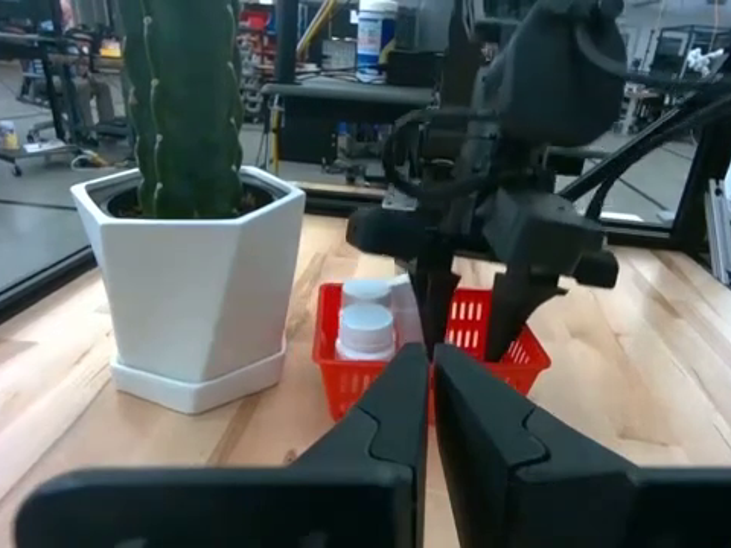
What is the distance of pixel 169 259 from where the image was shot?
11.96 inches

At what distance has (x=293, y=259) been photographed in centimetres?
36.1

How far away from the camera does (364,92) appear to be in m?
1.105

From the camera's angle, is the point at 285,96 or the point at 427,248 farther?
the point at 285,96

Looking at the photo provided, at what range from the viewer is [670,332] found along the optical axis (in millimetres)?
503

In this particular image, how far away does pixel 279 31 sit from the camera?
1081 mm

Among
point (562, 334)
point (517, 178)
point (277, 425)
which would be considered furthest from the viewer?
point (562, 334)

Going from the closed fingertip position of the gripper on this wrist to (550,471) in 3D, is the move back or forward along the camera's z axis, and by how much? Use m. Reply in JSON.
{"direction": "back", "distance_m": 0.054}

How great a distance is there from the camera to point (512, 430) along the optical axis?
66 mm

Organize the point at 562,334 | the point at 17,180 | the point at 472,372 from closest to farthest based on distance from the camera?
the point at 472,372, the point at 562,334, the point at 17,180

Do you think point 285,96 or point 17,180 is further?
point 17,180

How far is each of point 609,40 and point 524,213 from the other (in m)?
0.099

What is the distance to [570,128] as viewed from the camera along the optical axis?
25.1 centimetres

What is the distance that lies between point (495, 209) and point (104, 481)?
29.0 cm

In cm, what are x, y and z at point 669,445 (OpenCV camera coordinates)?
(22.9, 12.9, 35.7)

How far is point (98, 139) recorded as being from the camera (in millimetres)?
3769

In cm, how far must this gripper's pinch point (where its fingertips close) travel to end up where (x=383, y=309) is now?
24.9

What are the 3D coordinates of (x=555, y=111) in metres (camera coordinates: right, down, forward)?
(0.098, -0.084, 0.250)

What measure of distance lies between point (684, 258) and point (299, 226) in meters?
0.622

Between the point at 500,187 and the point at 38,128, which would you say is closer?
the point at 500,187

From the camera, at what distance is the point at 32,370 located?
1.281 feet

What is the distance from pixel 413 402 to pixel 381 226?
9.98 inches

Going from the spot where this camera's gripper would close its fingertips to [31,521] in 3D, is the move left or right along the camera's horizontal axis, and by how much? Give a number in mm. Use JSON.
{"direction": "left", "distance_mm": 39}

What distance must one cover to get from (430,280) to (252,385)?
0.505 ft

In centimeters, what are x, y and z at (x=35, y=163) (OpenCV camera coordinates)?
(-254.5, -85.4, 390.0)

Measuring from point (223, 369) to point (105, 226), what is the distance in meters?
0.122

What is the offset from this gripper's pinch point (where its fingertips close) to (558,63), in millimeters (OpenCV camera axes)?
(84, -128, 138)
